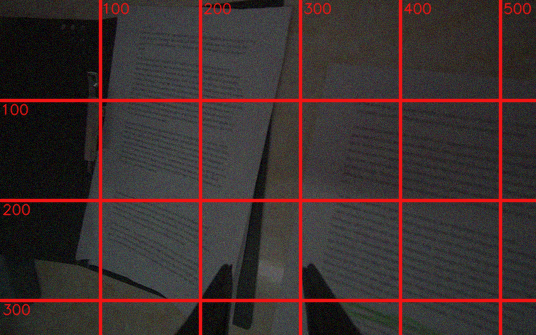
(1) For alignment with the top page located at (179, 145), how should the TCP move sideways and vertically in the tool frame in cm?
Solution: 9.4 centimeters to the left and 1.4 centimeters up
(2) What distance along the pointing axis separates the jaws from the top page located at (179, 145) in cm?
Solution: 13.6 centimeters
